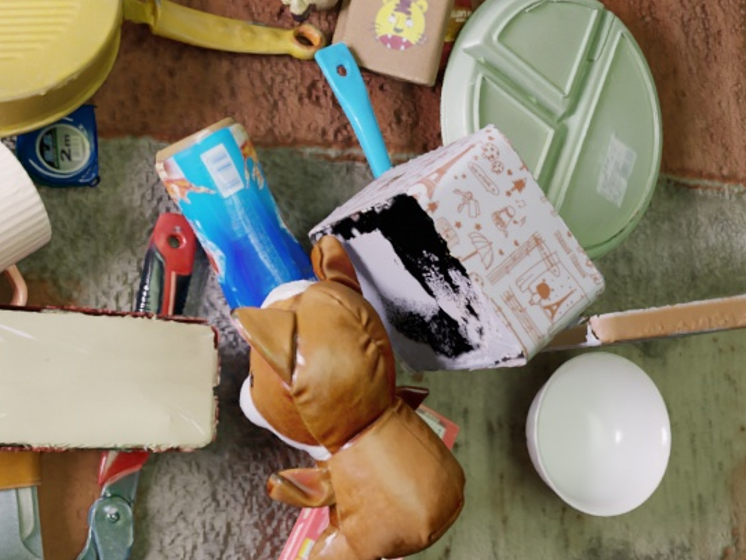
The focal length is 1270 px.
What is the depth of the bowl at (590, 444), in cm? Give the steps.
Edges: (598, 351), (598, 516)
Real size ≈ 12.4 cm
Size in the image = 516 - 351 = 165 px
Distance from the camera = focal length · real size / size in the image = 1270 · 12.4 / 165 = 95.4 cm
